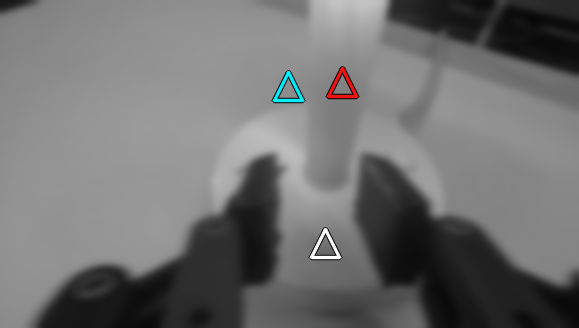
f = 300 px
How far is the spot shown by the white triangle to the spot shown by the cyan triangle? approx. 6.1 inches
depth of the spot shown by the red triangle approx. 3.9 inches
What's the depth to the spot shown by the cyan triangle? approx. 9.7 inches
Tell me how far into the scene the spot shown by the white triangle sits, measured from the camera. approx. 5.0 inches
